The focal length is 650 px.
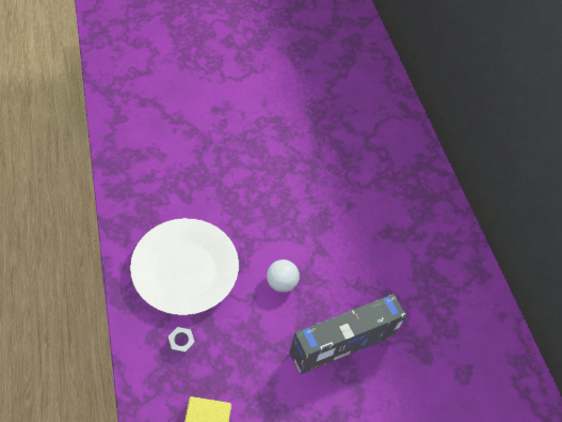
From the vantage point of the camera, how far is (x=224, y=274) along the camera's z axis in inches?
45.33

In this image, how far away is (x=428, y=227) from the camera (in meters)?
1.258

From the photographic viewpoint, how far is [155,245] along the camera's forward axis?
1169mm

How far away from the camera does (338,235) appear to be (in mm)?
1229

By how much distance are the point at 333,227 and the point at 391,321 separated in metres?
0.252

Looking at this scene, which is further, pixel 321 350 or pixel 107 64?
pixel 107 64

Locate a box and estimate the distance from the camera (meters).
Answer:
(346, 333), 1.027 meters

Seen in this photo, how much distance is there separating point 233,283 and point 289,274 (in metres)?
0.101

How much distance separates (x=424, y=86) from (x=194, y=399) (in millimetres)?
885

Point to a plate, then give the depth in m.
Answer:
(185, 266), 1.161 m

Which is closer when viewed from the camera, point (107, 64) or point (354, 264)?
point (354, 264)

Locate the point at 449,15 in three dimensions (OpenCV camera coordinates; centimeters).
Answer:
(34.4, -39.9, 133.5)

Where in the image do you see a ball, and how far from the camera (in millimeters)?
[283, 276], 1113 millimeters

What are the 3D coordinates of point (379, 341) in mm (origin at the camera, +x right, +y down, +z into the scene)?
(166, 220, 1115)

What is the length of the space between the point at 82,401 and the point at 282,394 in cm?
106.9

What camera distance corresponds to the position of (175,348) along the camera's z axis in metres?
1.061

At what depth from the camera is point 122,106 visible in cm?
135.3

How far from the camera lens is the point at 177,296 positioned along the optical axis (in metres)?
1.129

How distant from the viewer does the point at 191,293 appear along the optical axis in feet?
3.722
